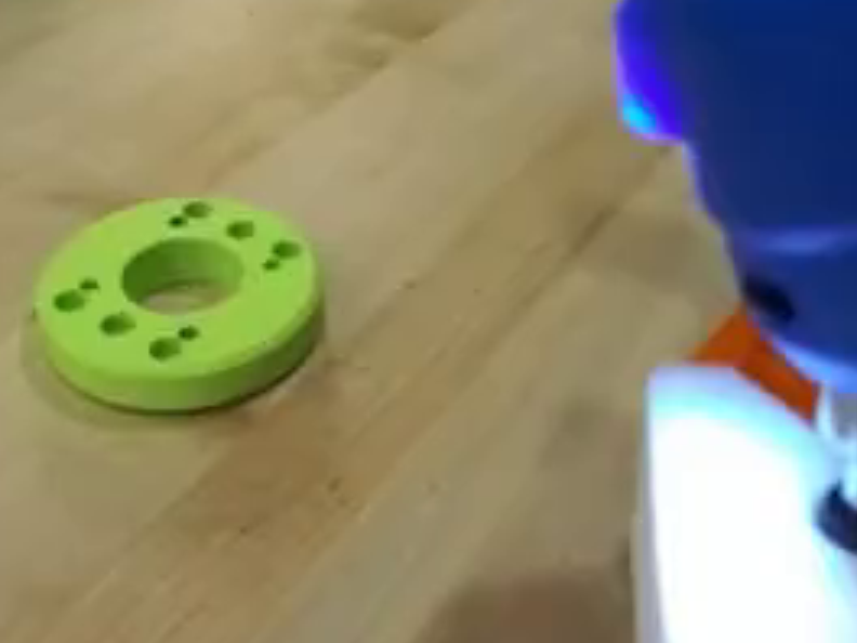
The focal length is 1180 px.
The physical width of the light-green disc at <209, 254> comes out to 8.6 cm.
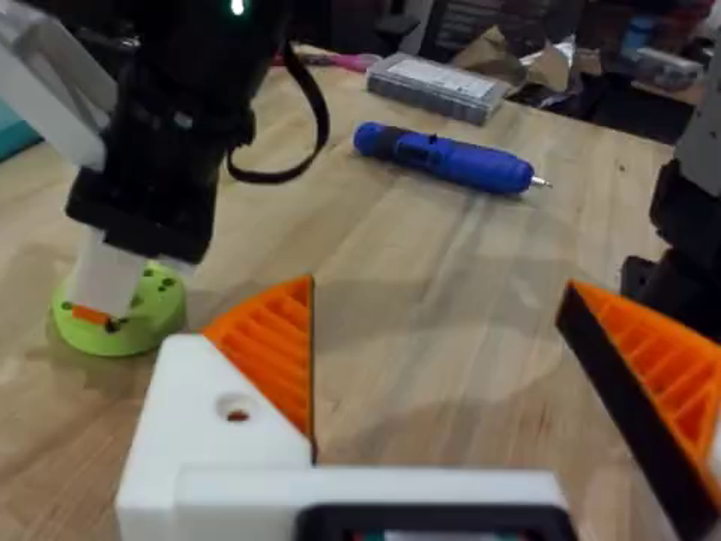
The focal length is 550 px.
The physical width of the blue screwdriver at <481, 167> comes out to 4.4 cm.
